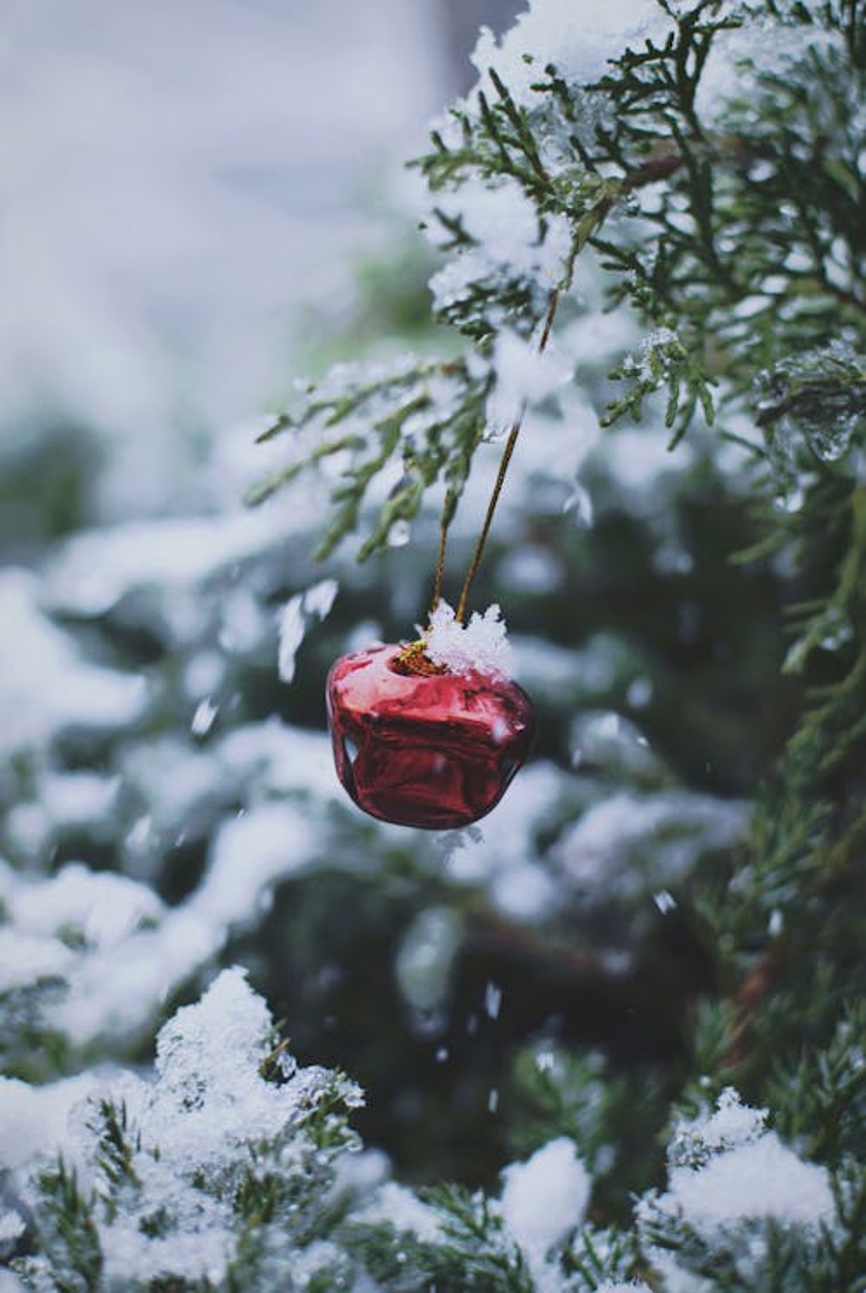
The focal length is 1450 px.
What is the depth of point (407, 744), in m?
0.210
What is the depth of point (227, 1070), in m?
0.219
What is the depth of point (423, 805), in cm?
21.4
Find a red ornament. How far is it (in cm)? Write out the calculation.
Position in the image: (425, 737)
Edge pixels: (328, 704), (517, 768)
Apparent size = √((517 - 328)² + (768 - 704)²) = 200 px
True size ≈ 2.9 cm
Distance from the camera = focal length × true size / apparent size = 1450 × 2.9 / 200 = 21.0 cm
